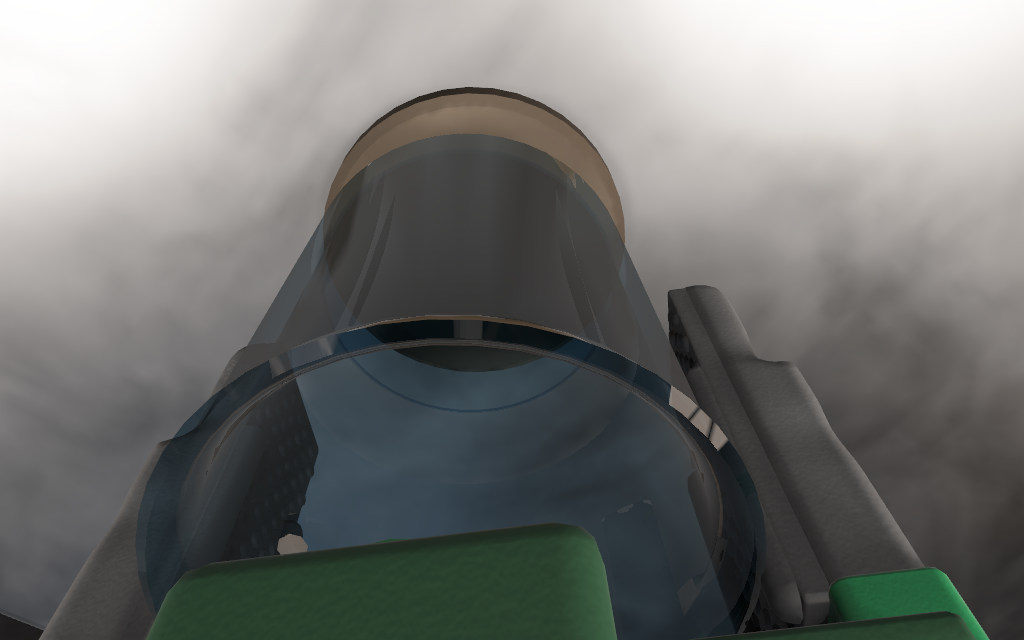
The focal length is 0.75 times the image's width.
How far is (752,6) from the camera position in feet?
0.53

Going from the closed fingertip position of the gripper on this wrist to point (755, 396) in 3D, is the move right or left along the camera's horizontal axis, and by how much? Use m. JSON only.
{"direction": "right", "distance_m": 0.042}

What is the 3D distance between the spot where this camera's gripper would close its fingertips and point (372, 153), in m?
0.05

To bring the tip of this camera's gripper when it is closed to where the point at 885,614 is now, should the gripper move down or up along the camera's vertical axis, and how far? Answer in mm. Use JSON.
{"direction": "down", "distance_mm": 19}

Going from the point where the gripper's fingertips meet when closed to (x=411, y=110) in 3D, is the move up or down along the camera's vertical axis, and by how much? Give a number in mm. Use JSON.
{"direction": "up", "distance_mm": 55}

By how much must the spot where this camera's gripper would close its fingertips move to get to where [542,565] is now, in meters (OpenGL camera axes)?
(0.008, -0.005, 0.106)

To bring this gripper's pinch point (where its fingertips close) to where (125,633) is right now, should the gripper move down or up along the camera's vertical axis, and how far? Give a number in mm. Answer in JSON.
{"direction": "down", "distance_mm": 27}

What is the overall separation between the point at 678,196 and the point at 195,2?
0.369 feet

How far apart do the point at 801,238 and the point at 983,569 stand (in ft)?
0.46

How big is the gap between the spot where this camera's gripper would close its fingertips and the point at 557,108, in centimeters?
6.1

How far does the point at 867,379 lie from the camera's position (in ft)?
0.69

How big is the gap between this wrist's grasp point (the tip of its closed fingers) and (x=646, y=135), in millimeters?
66

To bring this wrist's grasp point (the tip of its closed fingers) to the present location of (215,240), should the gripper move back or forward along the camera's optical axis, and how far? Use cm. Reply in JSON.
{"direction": "forward", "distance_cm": 2.6}

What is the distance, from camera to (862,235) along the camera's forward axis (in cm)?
18.8

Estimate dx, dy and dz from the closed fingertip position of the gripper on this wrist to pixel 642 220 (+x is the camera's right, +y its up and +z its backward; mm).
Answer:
(37, 35, -27)

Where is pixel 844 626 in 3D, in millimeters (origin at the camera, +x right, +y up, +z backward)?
(30, -27, -69)

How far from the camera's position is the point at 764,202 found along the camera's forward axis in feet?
0.60

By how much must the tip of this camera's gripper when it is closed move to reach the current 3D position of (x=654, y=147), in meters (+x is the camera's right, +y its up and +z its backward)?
(0.038, 0.050, -0.018)

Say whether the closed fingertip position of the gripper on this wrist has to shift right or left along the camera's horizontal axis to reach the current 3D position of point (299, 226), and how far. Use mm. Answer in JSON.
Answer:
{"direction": "left", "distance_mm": 45}

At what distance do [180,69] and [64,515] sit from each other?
0.454 ft
